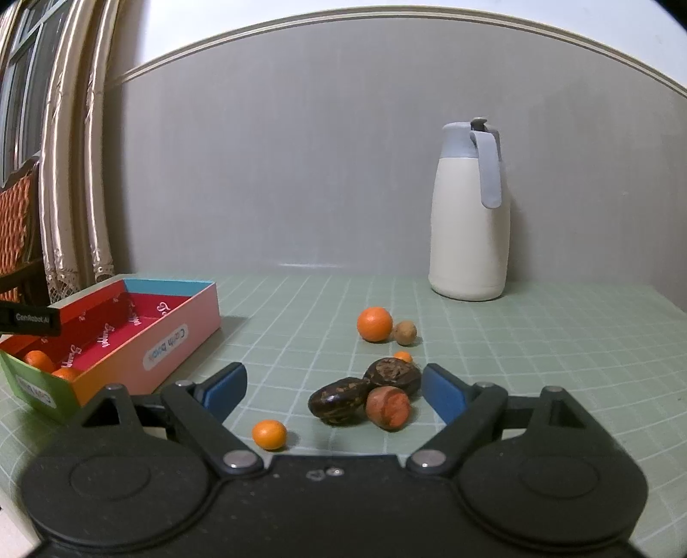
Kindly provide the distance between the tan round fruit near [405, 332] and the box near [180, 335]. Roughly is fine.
distance from the tan round fruit near [405, 332] to the box near [180, 335] is roughly 234 mm

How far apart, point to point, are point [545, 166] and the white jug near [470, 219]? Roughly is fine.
The 3D distance between point [545, 166] and the white jug near [470, 219] comes to 260 mm.

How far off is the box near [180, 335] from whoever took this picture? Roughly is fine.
The estimated depth of the box near [180, 335] from the camera is 299 mm.

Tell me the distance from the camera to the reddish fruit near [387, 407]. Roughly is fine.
The camera sees the reddish fruit near [387, 407] at a depth of 206 mm.

